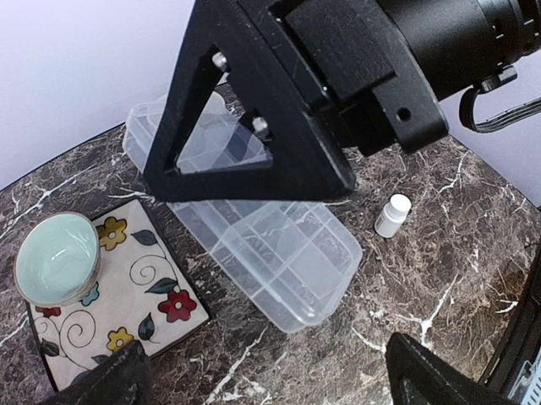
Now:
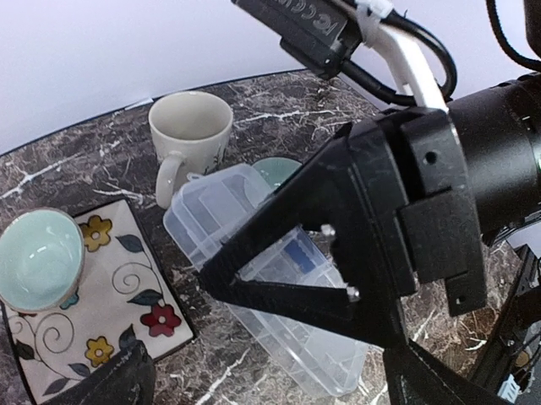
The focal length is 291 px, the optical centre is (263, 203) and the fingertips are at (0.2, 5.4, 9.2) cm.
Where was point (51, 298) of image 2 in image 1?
[70, 292]
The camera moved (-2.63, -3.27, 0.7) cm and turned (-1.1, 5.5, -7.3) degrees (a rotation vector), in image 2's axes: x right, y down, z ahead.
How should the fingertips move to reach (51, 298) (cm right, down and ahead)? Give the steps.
In image 1: (70, 292)
Lens distortion: too large to triangulate
Depth ≈ 22.3 cm
Right of the camera ≈ -20.9 cm
Down from the camera ≈ 9.4 cm
Offset = (right, down, depth) − fingertips = (-20.9, 9.4, 22.3) − (0.2, 5.4, 9.2) = (-21.1, 4.0, 13.1) cm
Between the fingers? no
